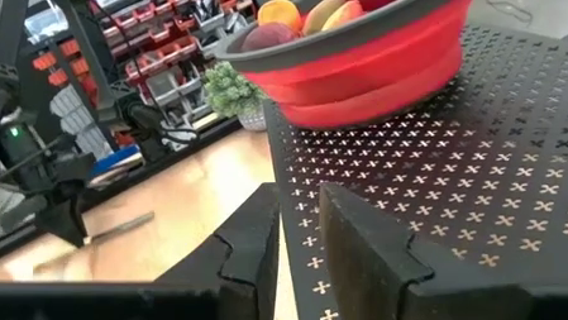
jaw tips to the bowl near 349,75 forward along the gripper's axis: 14 centimeters.
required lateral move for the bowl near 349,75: Right.
